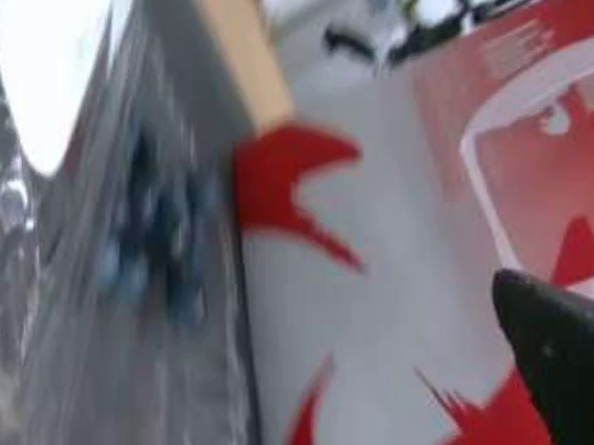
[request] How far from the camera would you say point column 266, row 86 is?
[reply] 72.1 cm
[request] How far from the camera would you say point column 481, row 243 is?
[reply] 37.2 cm
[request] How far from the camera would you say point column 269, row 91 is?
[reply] 73.0 cm
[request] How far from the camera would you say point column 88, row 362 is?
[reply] 21.5 cm
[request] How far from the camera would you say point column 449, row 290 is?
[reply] 36.7 cm
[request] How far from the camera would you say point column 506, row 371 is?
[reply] 34.3 cm
